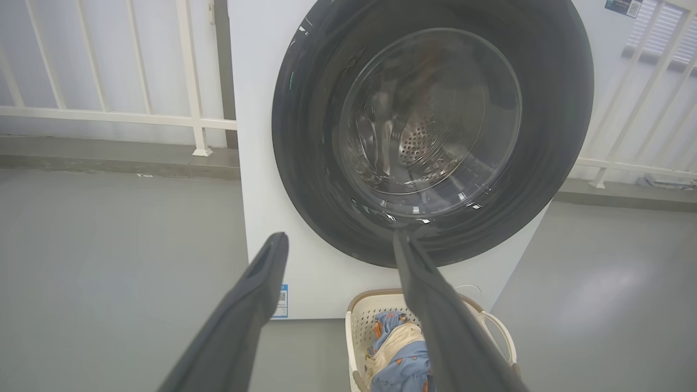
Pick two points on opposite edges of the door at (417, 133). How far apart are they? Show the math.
Actual size ≈ 48.0 cm
Opposite edges: (272, 133), (585, 133)
Size in pixels = 585 - 272 = 313 px
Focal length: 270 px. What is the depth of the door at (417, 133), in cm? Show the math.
Depth = focal length * actual size / size in pixels = 270 * 48.0 / 313 = 41.4 cm
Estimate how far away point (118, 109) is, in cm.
122.1
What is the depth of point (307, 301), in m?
0.591
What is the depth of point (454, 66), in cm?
39.9
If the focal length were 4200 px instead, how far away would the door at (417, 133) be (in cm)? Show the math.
Depth = focal length * actual size / size in pixels = 4200 * 48.0 / 313 = 644.1 cm
